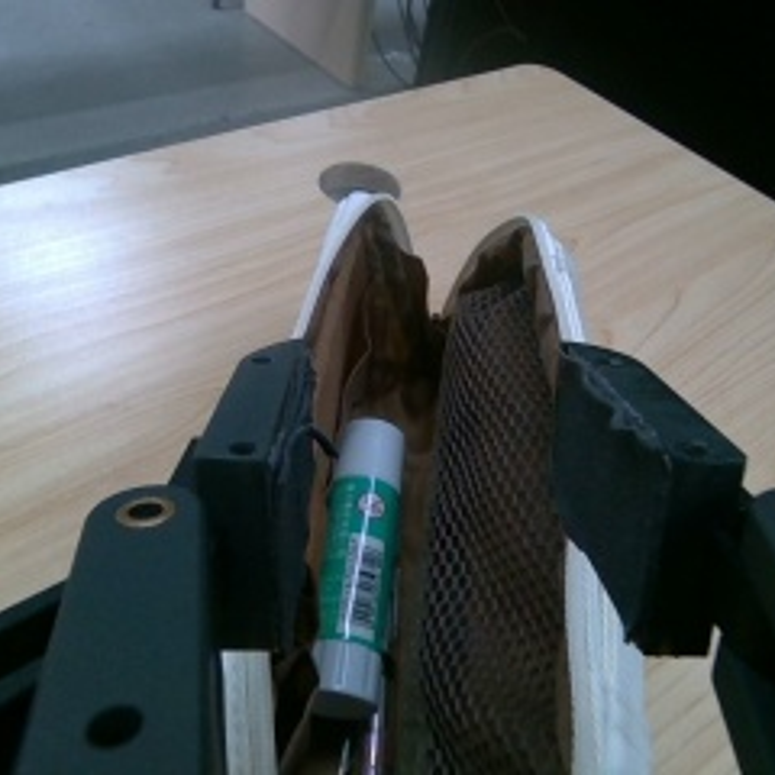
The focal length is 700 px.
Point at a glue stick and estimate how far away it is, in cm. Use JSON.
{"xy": [353, 589], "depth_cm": 20.7}
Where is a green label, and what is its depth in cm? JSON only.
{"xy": [363, 524], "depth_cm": 22.2}
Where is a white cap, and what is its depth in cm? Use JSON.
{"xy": [347, 663], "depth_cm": 19.4}
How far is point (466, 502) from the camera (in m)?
0.194
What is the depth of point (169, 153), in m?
0.409
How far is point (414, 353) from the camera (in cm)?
28.0
